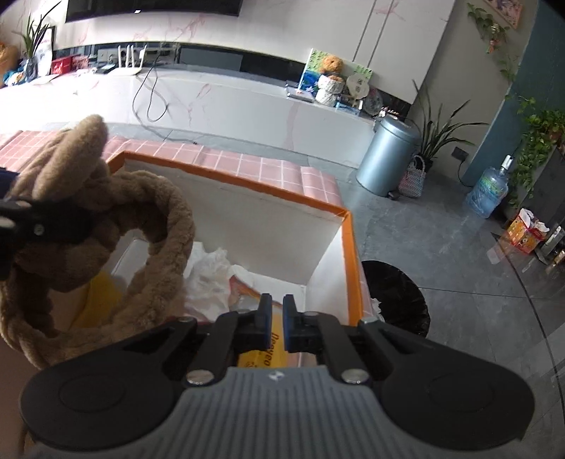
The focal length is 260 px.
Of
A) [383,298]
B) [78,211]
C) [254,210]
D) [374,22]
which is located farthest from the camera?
[374,22]

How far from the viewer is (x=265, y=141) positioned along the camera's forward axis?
54.80 inches

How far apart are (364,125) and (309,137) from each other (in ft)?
1.04

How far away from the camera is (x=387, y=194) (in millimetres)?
1381

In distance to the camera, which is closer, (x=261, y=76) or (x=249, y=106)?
(x=249, y=106)

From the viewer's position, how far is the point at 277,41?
46.90 inches

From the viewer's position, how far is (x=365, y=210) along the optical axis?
1.23 m

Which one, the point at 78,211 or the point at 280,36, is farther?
the point at 280,36

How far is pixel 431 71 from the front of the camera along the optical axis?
1.24 metres

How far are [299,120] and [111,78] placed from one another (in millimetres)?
1108

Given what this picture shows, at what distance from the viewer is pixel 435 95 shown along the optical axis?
1.35 m

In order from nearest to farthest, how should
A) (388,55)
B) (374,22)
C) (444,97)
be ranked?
(374,22)
(388,55)
(444,97)

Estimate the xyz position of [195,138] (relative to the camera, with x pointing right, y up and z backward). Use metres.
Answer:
(-0.447, 0.534, -1.304)

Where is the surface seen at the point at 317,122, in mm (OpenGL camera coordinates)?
(204, 618, -1316)

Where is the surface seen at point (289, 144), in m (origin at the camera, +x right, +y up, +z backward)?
(0.055, 0.521, -1.410)

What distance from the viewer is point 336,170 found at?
1.43 meters

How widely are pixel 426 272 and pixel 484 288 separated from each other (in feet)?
1.48

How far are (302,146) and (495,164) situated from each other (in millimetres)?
1722

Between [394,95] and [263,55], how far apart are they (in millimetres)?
837

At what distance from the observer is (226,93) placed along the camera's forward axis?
1195mm

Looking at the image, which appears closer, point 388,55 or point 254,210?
point 254,210

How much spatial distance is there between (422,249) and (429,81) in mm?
1118

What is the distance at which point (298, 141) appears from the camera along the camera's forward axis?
1.39m
